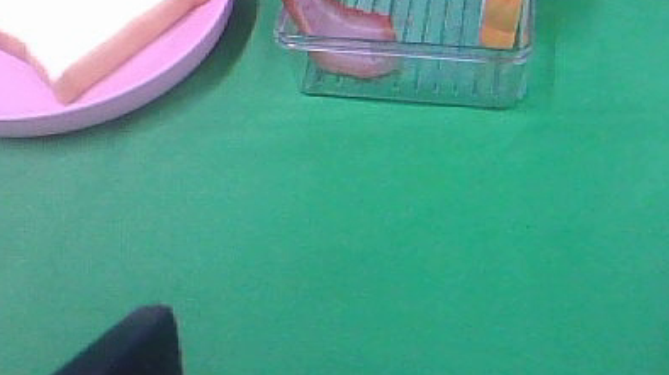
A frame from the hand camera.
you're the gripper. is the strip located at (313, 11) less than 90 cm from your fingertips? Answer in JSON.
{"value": true}
